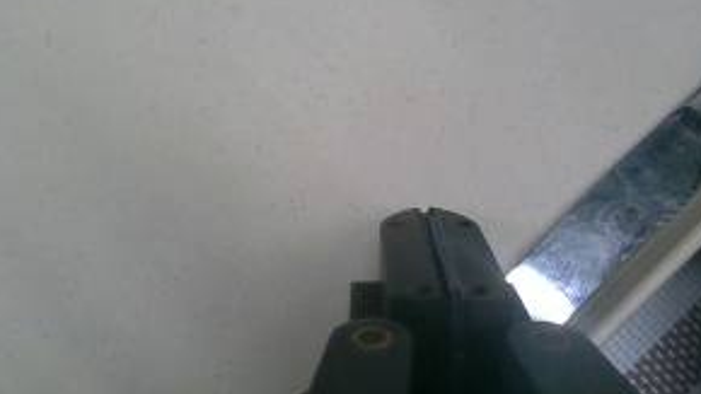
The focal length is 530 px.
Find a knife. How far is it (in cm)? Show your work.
Position in the image: (649, 184)
Opposite edges: (635, 148), (688, 201)
Span in pixels = √((688 − 635)² + (201 − 148)²) = 75 px
Actual span ≈ 1.5 cm
Depth = focal length × actual span ÷ span in pixels = 530 × 1.5 ÷ 75 = 10.6 cm
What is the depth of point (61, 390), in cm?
11.7
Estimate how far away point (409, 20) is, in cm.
12.4
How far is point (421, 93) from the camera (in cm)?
12.1
